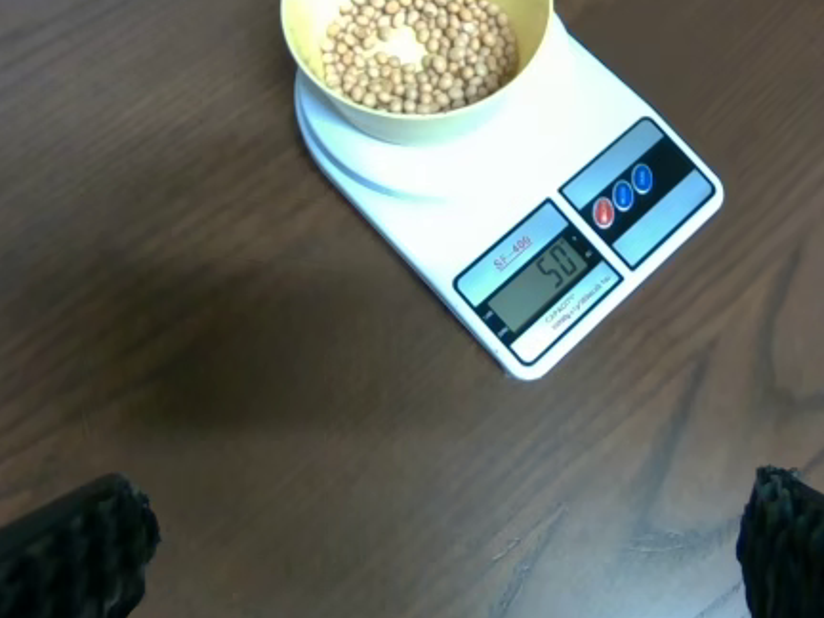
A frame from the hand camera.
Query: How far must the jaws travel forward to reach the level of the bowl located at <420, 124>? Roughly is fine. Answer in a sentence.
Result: The remaining forward travel before the fingers are even with the bowl located at <420, 124> is 198 mm.
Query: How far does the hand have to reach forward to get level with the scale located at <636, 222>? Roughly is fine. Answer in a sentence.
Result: The approach-axis offset between the TCP and the scale located at <636, 222> is 228 mm.
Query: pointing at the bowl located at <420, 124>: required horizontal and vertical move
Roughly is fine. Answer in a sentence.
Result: In the wrist camera view, aligning the jaws with the bowl located at <420, 124> takes a move of 13 mm left and 22 mm up.
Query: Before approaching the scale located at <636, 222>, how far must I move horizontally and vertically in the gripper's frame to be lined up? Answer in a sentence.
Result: The sideways and vertical offset from the gripper's axis to the scale located at <636, 222> is 94 mm right and 32 mm down.
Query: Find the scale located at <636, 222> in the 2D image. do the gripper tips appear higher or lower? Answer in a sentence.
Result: The gripper tips are lower in the 2D image.
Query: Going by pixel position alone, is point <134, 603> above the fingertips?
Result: No.
